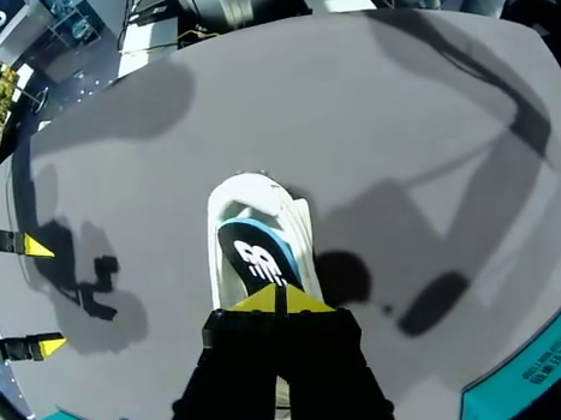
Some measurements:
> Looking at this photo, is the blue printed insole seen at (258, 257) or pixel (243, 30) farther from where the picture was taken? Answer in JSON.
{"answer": "pixel (243, 30)"}
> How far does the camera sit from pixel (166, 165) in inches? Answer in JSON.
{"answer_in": 11.7}
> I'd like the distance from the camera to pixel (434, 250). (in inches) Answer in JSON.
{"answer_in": 10.1}
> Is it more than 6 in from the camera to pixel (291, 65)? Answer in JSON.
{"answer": true}
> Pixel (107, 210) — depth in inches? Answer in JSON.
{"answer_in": 11.7}
